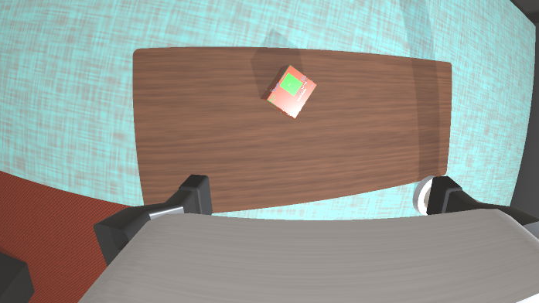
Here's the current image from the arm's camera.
How far must the fingertips go to be at the box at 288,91 (metres)? Answer: Roughly 0.285 m.
Say how the jaws should travel, in their own frame, to arrive at the surface at 67,90. Give it in metres. Answer: The fingertips need to go 0.370 m left, 0.040 m up and 0.211 m forward.
how far is the surface at 177,48 off the gripper centerline, left or right (metres)? Answer: For the surface at 177,48: 0.195 m left.
The gripper needs to line up with the surface at 182,117; what side-to-side move does that take (metres)? Answer: 0.189 m left or so.
Estimate the vertical offset, in the tool frame, from the end-effector axis to the surface at 177,48. Give it in metres. Answer: 0.088 m up in the tool frame.
